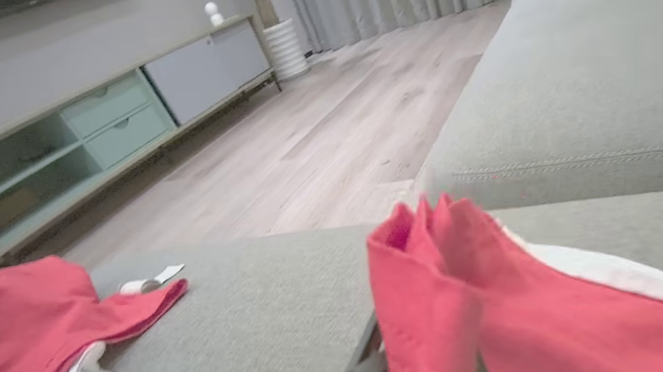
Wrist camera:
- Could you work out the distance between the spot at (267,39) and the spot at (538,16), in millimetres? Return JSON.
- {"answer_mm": 2609}
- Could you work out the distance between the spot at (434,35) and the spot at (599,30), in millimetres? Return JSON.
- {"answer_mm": 2477}
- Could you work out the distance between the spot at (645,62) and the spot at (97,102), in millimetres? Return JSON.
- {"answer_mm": 2178}
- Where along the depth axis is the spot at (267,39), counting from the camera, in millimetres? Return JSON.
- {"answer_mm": 3211}
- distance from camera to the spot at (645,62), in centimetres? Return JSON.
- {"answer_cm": 45.2}
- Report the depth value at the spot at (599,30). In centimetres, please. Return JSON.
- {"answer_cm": 58.9}
